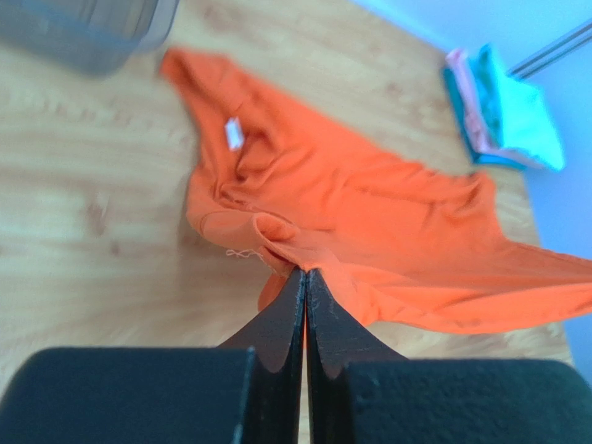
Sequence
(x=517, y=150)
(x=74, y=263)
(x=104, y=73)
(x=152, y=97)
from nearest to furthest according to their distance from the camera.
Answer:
1. (x=74, y=263)
2. (x=104, y=73)
3. (x=152, y=97)
4. (x=517, y=150)

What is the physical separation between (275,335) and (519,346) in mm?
664

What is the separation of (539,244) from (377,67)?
473 mm

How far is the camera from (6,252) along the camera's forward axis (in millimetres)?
291

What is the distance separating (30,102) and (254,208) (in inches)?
8.21

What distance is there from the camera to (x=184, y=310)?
349 mm

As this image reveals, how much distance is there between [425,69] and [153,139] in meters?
0.534

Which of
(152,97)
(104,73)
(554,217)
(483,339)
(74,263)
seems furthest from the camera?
(554,217)

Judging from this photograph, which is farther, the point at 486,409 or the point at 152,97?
the point at 152,97

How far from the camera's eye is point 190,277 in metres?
0.360

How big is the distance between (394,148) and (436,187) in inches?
3.29

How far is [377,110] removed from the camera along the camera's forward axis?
23.38 inches

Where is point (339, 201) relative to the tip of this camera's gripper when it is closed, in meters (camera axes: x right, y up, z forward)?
(0.049, 0.045, 0.329)

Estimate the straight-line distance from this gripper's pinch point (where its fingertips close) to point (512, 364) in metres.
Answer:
0.118

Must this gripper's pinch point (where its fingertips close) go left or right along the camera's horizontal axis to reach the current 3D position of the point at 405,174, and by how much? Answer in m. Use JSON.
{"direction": "right", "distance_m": 0.148}

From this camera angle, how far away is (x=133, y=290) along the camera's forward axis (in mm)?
331

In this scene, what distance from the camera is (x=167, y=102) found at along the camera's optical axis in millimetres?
403

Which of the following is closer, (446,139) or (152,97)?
(152,97)

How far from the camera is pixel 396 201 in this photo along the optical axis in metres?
0.536

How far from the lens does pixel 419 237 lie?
0.537 metres

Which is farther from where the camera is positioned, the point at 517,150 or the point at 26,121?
the point at 517,150

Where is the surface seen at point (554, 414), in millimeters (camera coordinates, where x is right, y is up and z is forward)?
(20, -14, 29)

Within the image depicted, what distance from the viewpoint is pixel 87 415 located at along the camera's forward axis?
0.030 metres

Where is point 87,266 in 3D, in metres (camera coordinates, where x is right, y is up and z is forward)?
(-0.164, -0.035, 0.318)

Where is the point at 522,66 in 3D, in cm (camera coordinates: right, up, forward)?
(50.7, 34.7, 87.6)

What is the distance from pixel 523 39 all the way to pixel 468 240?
1.659ft

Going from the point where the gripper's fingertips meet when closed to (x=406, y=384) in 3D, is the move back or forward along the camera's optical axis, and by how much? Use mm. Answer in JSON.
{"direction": "back", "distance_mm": 118}
